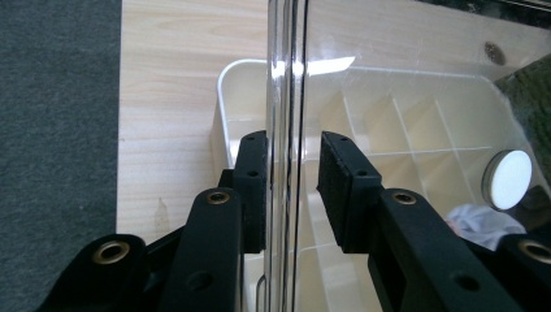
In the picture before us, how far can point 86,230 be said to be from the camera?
0.696 meters

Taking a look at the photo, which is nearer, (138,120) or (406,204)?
(406,204)

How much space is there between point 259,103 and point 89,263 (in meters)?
0.204

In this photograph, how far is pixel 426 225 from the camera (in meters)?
0.063

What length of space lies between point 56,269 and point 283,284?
2.568 feet

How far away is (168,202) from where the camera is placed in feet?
0.722

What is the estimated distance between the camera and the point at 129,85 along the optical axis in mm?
242

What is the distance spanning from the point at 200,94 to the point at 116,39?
0.822 meters

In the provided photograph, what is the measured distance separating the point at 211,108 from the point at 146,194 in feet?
0.311

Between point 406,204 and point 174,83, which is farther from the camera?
point 174,83

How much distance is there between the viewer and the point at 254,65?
0.199m

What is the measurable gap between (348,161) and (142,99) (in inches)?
8.40

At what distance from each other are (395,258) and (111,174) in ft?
2.747

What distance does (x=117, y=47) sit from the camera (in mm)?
880

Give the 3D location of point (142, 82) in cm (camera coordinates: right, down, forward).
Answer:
(-11.6, -6.4, 24.6)

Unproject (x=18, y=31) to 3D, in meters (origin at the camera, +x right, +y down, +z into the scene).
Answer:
(-0.732, -0.355, 0.803)

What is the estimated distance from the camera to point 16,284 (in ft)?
2.049

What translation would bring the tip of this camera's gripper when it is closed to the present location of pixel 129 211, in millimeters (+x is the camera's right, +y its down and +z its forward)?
(-119, 35, 96)

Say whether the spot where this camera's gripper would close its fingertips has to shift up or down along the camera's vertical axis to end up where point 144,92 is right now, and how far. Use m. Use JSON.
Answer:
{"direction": "up", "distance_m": 0.061}

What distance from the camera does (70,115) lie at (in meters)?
0.772

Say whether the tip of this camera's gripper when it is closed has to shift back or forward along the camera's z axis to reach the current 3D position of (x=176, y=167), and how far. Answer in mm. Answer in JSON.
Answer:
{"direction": "forward", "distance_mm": 119}

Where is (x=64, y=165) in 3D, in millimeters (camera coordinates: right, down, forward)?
(-547, 27, 727)

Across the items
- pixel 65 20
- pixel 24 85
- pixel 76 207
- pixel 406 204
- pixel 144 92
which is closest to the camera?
pixel 406 204

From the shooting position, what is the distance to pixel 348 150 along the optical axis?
9.1 centimetres

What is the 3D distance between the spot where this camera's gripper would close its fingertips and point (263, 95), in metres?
0.138

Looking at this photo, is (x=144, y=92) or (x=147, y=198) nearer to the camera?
(x=147, y=198)

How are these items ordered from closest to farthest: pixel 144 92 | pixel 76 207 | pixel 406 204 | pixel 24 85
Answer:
pixel 406 204
pixel 144 92
pixel 76 207
pixel 24 85
